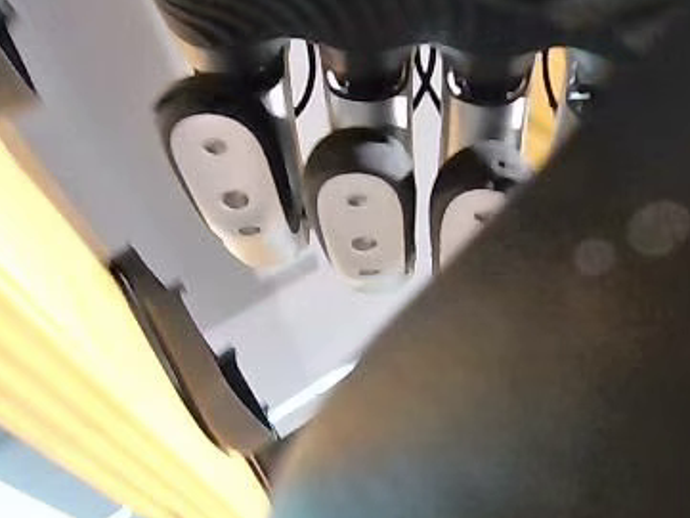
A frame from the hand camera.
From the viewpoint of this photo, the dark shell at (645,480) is 4.4 centimeters away.
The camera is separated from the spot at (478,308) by 6.1 centimeters.
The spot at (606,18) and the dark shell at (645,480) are 4.8 centimeters apart.
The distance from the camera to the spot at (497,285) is 6.1 centimeters.
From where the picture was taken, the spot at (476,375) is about 5.8 centimeters away.
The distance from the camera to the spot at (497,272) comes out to 6.2 centimeters.
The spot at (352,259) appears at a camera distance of 10.8 centimeters.
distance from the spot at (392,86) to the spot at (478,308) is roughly 4.4 centimeters
